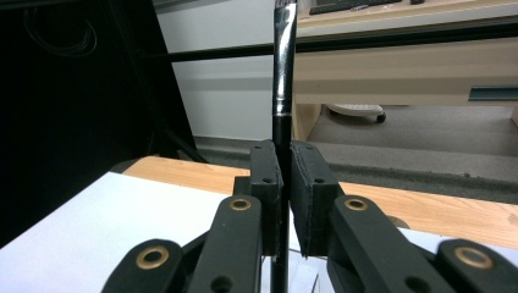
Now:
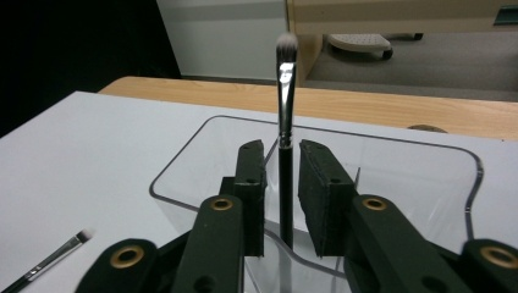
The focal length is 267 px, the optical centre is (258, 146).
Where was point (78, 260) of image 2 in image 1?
out of view
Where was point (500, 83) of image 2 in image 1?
[486, 148]
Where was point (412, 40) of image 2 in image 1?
[402, 106]
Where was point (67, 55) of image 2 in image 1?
[92, 122]
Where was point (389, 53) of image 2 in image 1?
[382, 117]
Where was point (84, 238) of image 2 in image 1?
out of view
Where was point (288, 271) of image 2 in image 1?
out of view
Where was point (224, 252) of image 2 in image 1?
on the gripper
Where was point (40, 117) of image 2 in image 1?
[79, 196]
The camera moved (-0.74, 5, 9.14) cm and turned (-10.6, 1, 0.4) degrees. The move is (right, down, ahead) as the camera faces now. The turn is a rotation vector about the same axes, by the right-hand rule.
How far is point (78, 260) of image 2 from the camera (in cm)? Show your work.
In image 1: out of view, so can't triangulate
Depth ≈ 21.4 cm
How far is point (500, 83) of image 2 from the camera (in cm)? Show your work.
In image 1: (486, 148)
Lens distortion: small
Corrected for the turn = (486, 148) rotated by (10.6, -1, -0.4) degrees = (482, 97)
Shift in x = 482 - 500 = -18 px
Pixels from centre = 482 - 258 = 224 px
Depth = (focal length × move right - pixels from centre × move ahead) / shift = (267 × (-0.74) - 224 × 9.14) / (-18) = (-197.58 - 2047.36) / (-18) = -2244.94 / (-18) = 124.7 cm
